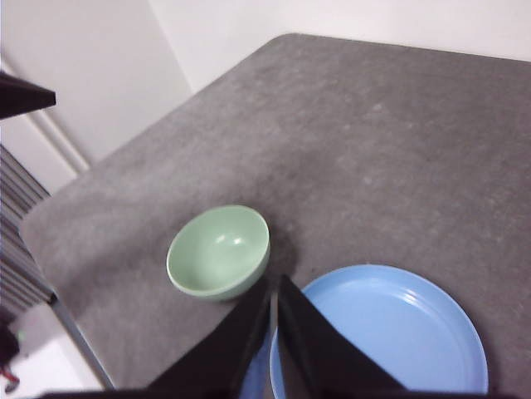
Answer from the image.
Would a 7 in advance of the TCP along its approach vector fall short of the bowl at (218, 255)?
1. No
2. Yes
2. Yes

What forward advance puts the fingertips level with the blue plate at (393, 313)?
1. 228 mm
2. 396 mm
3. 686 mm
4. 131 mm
1. 228 mm

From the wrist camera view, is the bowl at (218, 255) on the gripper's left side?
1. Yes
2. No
1. Yes

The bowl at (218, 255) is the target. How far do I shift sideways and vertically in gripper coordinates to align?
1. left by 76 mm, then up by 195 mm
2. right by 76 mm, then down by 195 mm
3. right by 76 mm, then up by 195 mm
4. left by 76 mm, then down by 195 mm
4. left by 76 mm, then down by 195 mm

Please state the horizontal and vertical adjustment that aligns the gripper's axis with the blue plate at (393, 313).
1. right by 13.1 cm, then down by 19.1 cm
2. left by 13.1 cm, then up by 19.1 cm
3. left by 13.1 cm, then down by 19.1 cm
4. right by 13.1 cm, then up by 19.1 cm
1. right by 13.1 cm, then down by 19.1 cm

